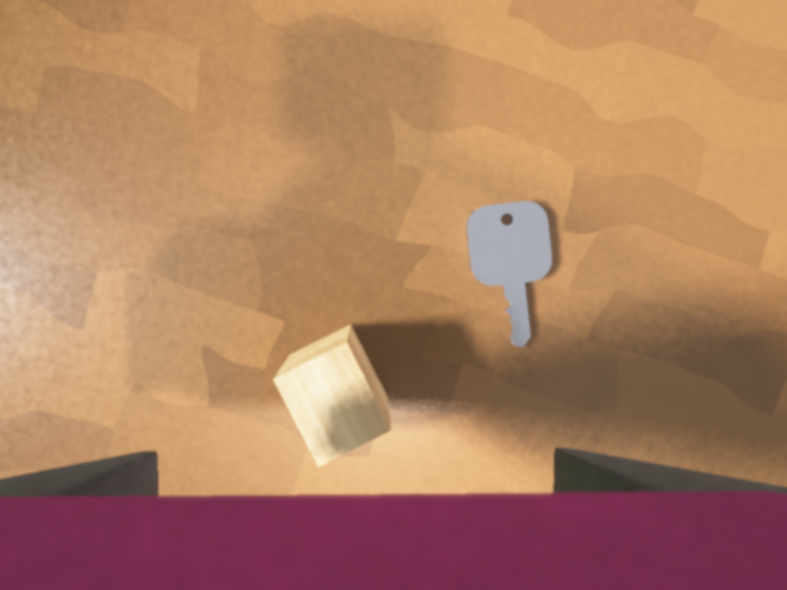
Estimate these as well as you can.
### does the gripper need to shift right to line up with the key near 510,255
yep

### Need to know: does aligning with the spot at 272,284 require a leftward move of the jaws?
yep

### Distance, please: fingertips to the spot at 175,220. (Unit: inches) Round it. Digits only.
4

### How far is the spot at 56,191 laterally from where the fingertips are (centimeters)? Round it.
10 left

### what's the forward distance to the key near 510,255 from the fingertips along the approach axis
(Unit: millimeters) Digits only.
64

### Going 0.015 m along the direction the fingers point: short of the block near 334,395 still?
yep

